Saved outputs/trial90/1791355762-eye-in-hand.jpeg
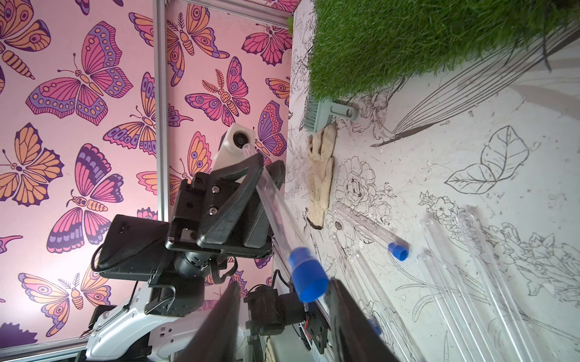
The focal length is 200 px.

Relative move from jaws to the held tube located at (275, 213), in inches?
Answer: 0.3 inches to the left; 0.4 inches up; 1.7 inches forward
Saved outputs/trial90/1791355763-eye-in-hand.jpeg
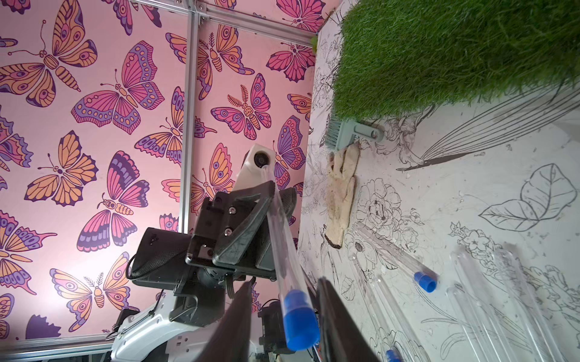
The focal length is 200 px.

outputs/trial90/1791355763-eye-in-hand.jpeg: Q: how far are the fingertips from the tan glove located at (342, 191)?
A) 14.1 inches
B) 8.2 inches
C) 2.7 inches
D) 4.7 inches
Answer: A) 14.1 inches
